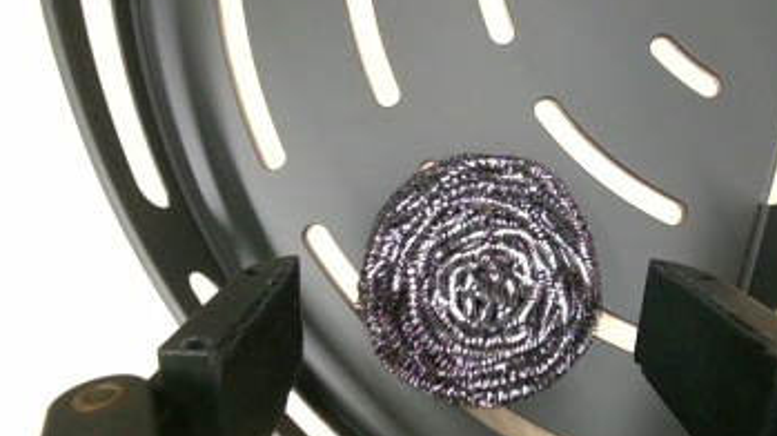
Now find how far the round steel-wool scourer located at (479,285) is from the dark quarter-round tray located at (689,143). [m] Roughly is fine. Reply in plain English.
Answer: The Euclidean distance from the dark quarter-round tray located at (689,143) to the round steel-wool scourer located at (479,285) measures 0.09 m.
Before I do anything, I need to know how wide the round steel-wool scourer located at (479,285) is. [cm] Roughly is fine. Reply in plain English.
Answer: In reality, the round steel-wool scourer located at (479,285) is 6 cm wide.
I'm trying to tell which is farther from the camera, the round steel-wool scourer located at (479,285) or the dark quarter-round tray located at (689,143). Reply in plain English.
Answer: Of the round steel-wool scourer located at (479,285) and the dark quarter-round tray located at (689,143), the camera is farther from the dark quarter-round tray.
